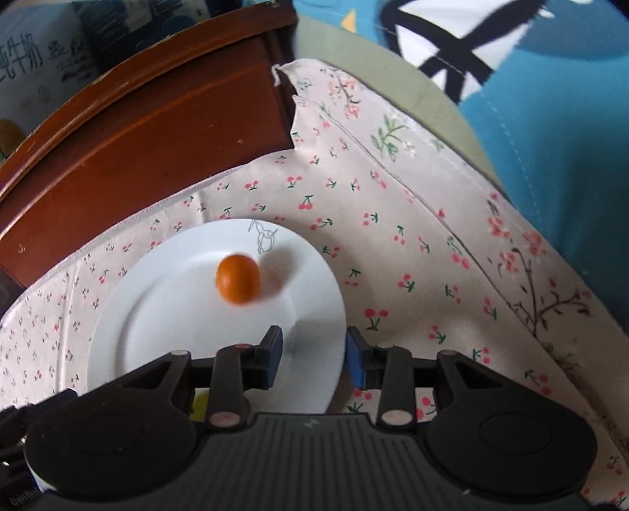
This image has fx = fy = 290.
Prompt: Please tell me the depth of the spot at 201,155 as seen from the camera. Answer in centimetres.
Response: 27.6 centimetres.

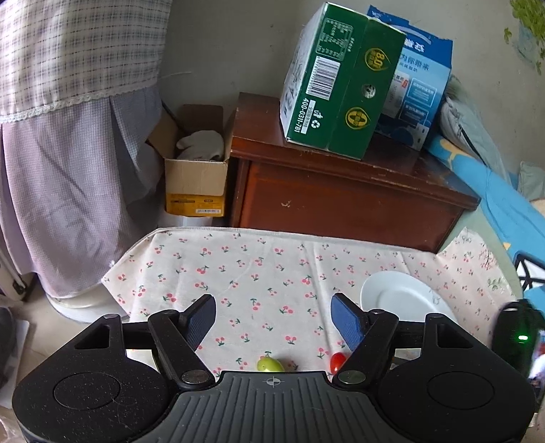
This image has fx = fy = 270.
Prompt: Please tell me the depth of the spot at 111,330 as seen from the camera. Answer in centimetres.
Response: 7.4 centimetres.

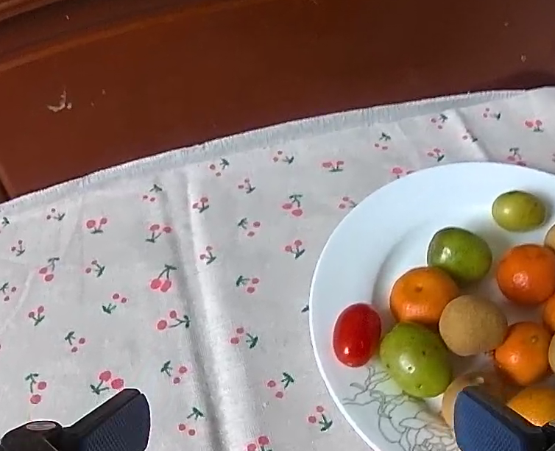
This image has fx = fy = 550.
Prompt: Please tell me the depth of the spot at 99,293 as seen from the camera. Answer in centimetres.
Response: 29.8 centimetres.

